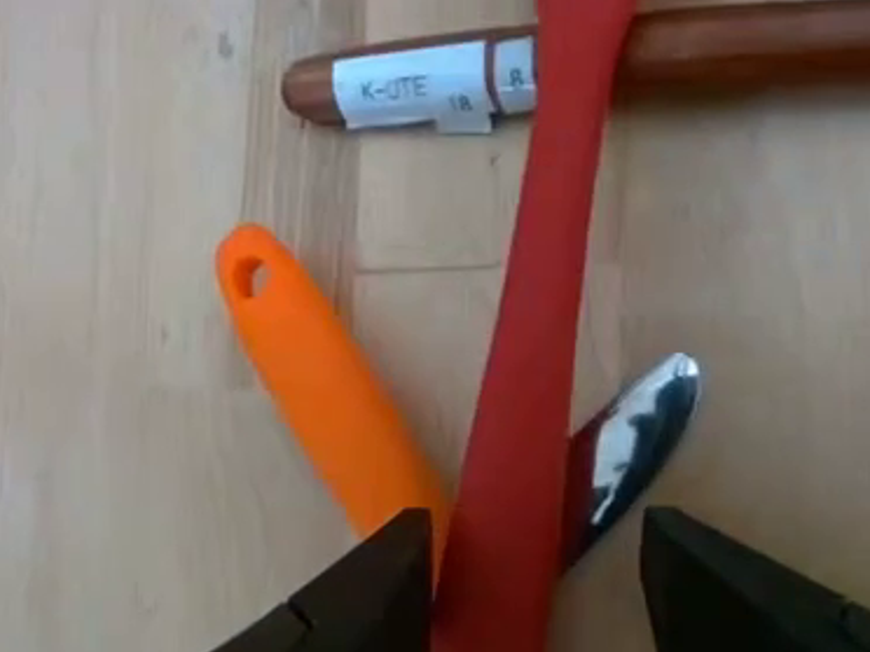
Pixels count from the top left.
the orange utensil at x=323, y=384 lateral displacement (centimetres):
left: 3.4
the orange utensil at x=323, y=384 vertical misalignment, end effector frame (centimetres):
up: 1.5
